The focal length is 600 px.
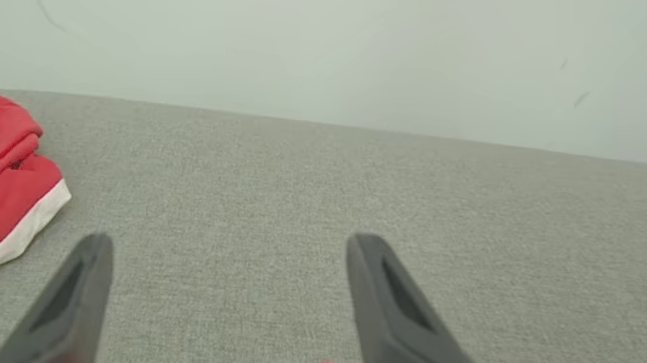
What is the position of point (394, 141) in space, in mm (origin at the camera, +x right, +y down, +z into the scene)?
(51, -30, 463)

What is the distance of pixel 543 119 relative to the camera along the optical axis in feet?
2.25

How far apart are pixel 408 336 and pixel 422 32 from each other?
0.57 metres

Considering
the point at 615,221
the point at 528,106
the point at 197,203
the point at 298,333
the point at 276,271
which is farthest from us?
the point at 528,106

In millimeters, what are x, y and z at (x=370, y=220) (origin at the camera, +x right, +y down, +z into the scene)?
(25, 22, 341)

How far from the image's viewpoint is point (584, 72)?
0.66 m

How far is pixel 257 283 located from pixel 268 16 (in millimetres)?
384

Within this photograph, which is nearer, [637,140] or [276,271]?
[276,271]

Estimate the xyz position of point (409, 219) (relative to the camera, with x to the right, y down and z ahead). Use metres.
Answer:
(0.047, 0.021, 0.349)

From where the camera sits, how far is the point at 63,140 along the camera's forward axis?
14.54 inches

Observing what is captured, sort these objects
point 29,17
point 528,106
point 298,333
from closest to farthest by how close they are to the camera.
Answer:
1. point 298,333
2. point 29,17
3. point 528,106

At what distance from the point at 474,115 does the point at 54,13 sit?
45.3 cm

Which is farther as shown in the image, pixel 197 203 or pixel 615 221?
pixel 615 221

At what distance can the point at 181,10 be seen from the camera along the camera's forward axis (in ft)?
1.91

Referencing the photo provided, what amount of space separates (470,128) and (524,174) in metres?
0.25

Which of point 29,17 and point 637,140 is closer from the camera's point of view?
point 29,17

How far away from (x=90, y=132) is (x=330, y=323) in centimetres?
22.1

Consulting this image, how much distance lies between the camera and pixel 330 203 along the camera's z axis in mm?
349

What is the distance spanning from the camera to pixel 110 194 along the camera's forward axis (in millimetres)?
321

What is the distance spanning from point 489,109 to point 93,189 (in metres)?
0.47

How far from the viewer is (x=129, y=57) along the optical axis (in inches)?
23.61

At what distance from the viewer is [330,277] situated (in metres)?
0.29

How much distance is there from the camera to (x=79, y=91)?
24.04 inches
